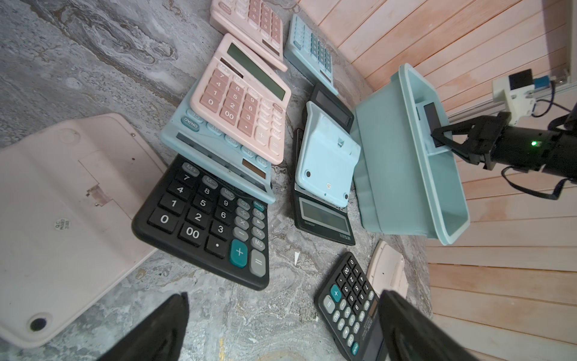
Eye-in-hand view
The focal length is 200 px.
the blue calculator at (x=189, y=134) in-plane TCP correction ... 9 cm to the left and 4 cm up
